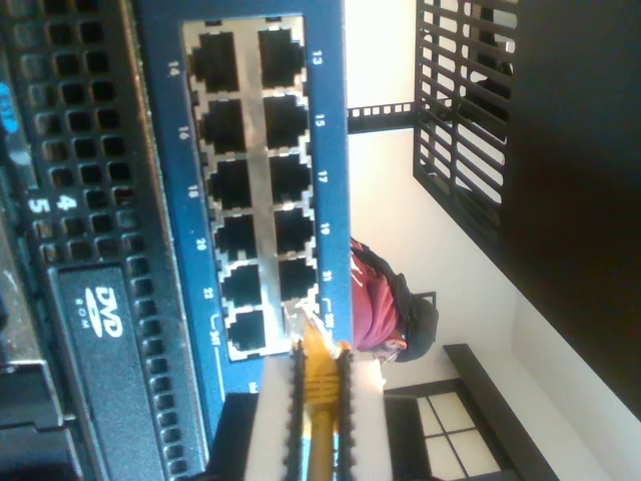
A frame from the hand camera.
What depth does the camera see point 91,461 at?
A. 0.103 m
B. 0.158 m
B.

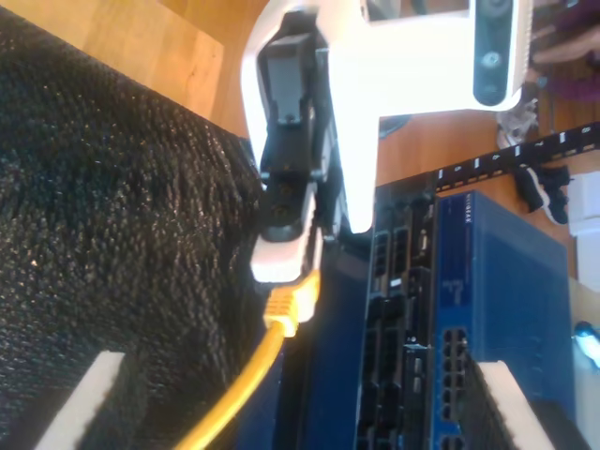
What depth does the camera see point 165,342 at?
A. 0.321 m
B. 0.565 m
B.

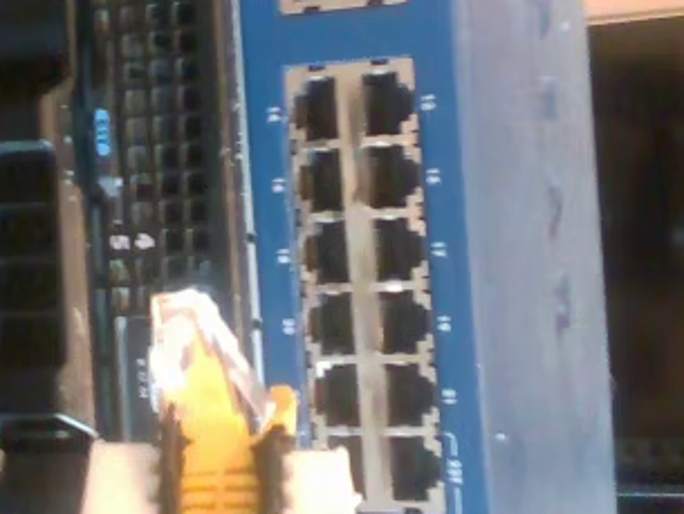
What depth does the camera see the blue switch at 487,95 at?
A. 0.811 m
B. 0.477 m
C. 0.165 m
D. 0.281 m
D.

